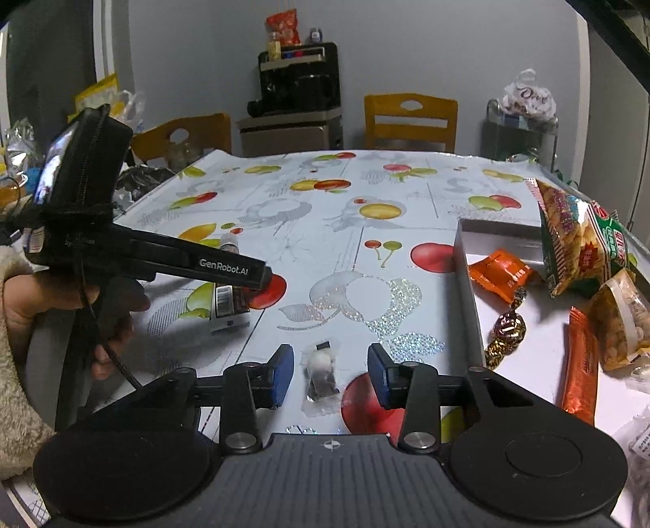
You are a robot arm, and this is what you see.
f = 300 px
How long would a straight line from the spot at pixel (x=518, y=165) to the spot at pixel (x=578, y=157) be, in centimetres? Somewhere around 117.5 centimetres.
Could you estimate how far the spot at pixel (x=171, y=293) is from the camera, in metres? It's roughly 0.266 metres from the lens.
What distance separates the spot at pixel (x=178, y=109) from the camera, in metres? 1.161 metres, roughly.
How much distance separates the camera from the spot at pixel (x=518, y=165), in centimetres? About 56.9 centimetres from the camera.
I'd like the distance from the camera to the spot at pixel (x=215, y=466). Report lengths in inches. I'd say 1.8 inches.
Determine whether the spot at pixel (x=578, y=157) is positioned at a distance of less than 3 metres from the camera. Yep
